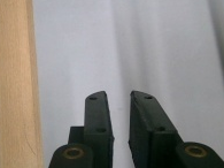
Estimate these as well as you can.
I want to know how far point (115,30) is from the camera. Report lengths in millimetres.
187 mm
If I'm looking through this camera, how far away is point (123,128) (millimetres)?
174 mm
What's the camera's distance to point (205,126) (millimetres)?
176 mm
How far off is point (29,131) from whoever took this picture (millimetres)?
189 mm
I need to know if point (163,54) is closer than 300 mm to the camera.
yes
